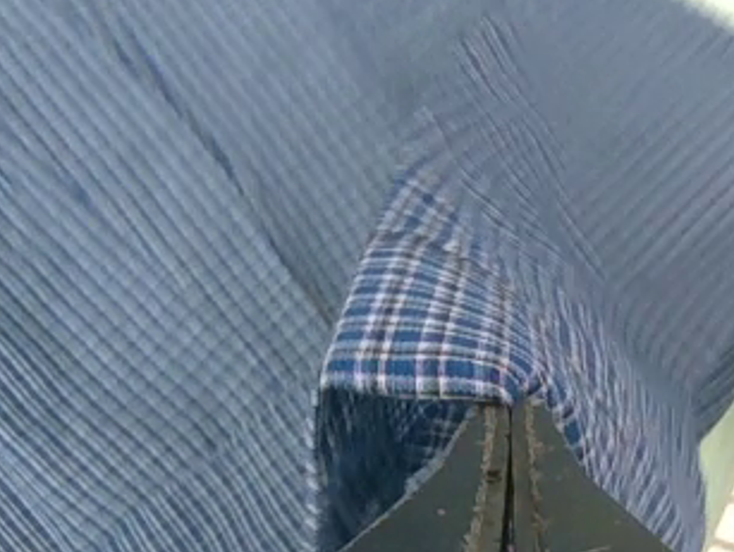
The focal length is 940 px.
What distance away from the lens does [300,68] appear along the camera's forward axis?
1.493ft

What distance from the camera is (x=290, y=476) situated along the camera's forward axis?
0.421 m

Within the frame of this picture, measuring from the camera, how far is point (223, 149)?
1.467 feet

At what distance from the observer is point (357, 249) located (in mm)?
440

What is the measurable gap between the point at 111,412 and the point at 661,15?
324mm

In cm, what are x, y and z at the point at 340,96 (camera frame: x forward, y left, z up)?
(45.3, 1.1, 8.4)

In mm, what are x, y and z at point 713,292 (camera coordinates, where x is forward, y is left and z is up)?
(432, -167, -8)

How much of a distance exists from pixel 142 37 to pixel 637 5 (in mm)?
240

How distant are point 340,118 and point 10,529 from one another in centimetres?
23.1

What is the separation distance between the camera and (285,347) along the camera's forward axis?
0.430m

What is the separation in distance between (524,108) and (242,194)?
0.457 feet

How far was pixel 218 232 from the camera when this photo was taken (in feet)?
1.440

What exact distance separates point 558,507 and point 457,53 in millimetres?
387

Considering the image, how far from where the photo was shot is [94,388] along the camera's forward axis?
1.404 feet

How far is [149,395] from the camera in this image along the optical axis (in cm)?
42.7

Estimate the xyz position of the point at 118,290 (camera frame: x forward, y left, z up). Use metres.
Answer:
(0.435, 0.108, -0.007)

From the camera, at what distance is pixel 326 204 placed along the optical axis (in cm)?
44.4

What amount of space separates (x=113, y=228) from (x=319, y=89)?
0.369 ft
